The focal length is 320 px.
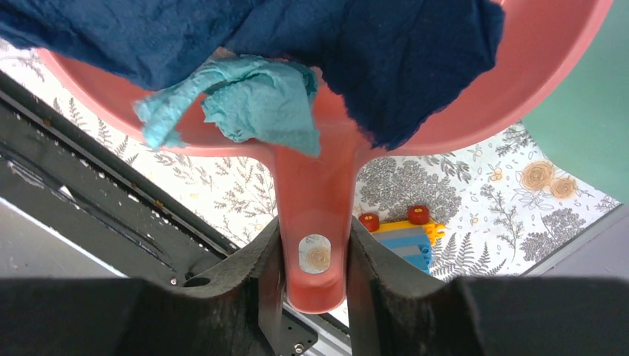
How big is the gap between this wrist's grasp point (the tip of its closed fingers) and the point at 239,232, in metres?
0.319

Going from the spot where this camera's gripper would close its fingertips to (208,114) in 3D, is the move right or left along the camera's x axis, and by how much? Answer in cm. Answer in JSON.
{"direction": "left", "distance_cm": 2.7}

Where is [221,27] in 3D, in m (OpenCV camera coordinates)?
(-0.022, -0.036, 0.074)

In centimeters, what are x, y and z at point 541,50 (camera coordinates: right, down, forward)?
(6.0, -3.5, 8.5)

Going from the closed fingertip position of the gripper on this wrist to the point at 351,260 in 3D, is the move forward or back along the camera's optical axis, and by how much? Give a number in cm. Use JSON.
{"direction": "back", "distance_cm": 4.4}

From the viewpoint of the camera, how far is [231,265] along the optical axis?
86mm

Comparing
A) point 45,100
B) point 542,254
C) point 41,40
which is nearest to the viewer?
point 41,40

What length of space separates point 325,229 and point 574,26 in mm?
87

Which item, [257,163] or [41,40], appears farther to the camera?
[257,163]

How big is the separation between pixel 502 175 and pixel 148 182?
1.507 ft

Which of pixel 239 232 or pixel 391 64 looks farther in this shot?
pixel 239 232

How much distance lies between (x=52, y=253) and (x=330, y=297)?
0.517m

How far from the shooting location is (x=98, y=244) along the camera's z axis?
0.453m

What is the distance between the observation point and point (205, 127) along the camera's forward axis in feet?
0.319

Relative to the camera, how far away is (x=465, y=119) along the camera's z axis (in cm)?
9.5

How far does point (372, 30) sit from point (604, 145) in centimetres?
27.1

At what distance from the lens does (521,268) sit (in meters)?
0.456

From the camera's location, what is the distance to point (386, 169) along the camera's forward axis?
1.334 feet

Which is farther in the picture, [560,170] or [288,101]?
[560,170]

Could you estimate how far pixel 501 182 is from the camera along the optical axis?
410mm

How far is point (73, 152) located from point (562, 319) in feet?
1.666

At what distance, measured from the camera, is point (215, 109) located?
8.1 cm

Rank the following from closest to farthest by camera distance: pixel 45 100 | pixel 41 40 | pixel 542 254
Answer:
pixel 41 40, pixel 45 100, pixel 542 254

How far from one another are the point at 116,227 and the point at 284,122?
460mm

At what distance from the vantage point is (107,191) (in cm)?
42.5

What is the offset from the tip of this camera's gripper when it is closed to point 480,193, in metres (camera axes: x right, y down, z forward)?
(0.213, -0.003, 0.266)

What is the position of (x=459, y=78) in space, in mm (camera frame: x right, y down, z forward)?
(34, -25, 77)
